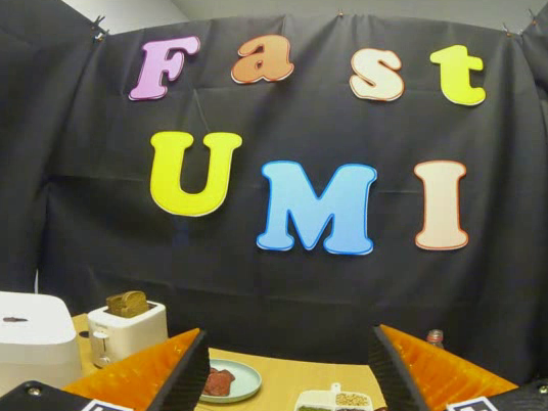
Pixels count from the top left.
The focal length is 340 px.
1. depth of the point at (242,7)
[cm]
269.0 cm
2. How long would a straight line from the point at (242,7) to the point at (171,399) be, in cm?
347.8 cm
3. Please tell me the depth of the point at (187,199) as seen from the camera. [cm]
106.7 cm
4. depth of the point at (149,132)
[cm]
113.2 cm
